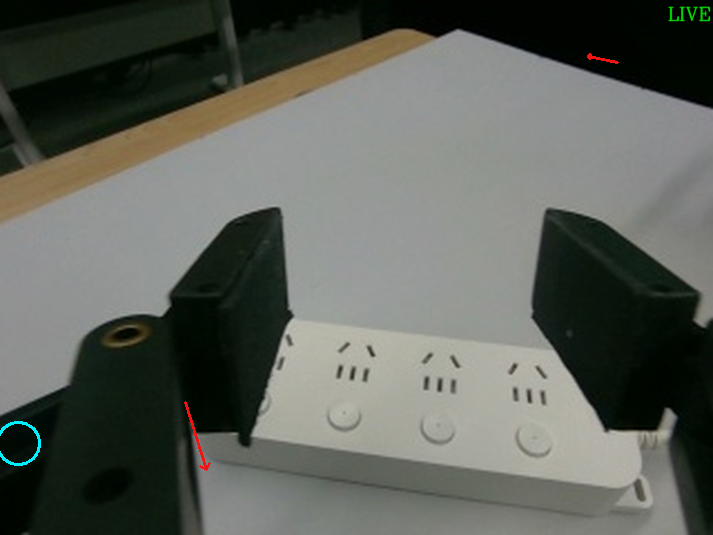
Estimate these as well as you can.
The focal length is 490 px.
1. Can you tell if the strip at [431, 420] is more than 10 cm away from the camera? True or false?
True
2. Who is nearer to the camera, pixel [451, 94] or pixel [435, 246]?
Pixel [435, 246]
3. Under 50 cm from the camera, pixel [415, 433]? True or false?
True
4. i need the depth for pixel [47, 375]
27.3 cm
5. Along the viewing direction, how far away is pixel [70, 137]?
175.5 cm
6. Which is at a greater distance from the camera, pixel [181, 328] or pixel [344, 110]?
Pixel [344, 110]
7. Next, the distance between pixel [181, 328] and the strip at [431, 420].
16.0 cm
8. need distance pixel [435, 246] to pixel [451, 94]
24.9 cm
